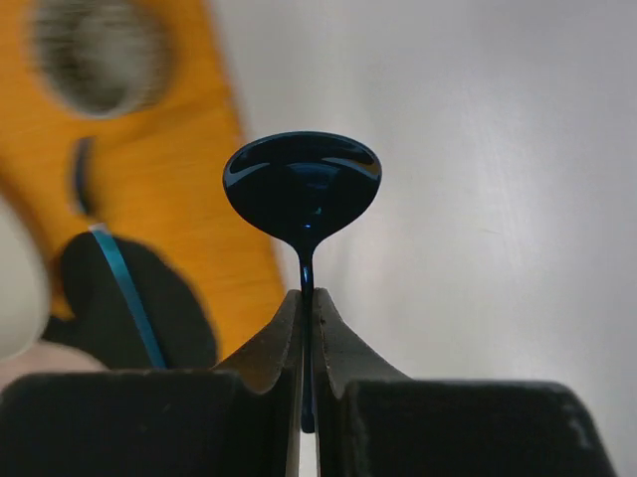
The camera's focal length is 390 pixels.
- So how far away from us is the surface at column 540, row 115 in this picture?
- 22.1 cm
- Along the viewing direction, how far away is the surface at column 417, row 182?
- 24.6 cm
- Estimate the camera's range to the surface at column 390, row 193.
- 25.2 cm
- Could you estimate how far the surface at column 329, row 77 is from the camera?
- 23.1 cm
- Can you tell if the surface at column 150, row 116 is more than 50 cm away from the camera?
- nope
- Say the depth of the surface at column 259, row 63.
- 23.5 cm
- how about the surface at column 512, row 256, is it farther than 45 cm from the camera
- nope
